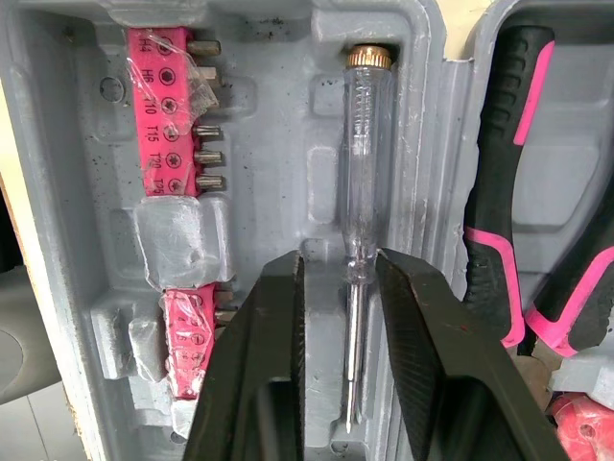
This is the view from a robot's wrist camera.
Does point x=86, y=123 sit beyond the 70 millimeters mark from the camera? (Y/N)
Y
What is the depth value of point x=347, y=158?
From where the picture was taken, point x=347, y=158 is about 111 millimeters away.
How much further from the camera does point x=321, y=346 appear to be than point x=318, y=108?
Relative to the camera, point x=321, y=346 is deeper than point x=318, y=108 by 20 millimeters.
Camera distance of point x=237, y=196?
Relative to the camera, point x=237, y=196 sits at a depth of 119 millimeters.
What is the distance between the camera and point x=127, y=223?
Measured from the camera, point x=127, y=223 is 123 millimeters away.
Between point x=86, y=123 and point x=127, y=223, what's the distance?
Taking depth into account, point x=86, y=123 and point x=127, y=223 are 33 millimeters apart.
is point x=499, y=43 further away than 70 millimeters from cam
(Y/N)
Y
